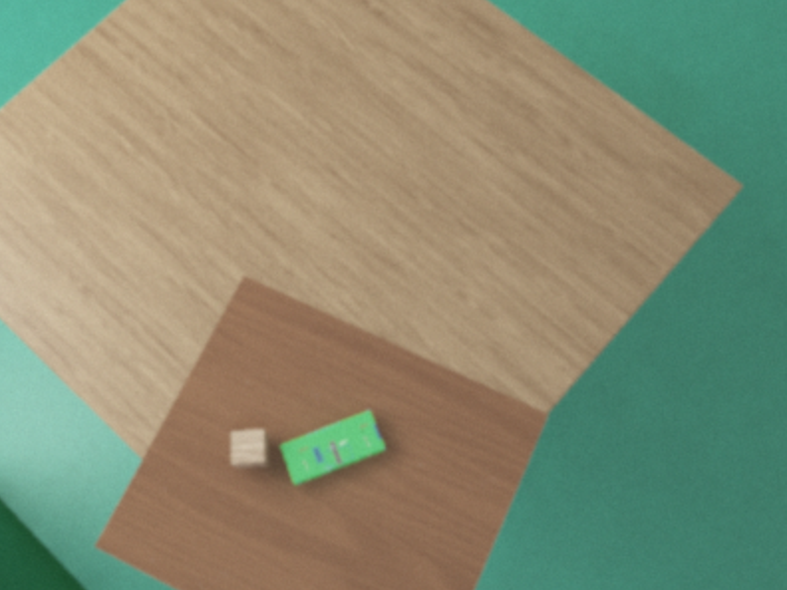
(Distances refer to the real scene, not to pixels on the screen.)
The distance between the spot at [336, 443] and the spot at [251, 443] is 10.5 cm.
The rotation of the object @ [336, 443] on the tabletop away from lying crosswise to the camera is 22°.
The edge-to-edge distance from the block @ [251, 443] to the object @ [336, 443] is 1.7 cm.
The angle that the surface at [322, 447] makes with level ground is 0°.
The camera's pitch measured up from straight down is 19°.
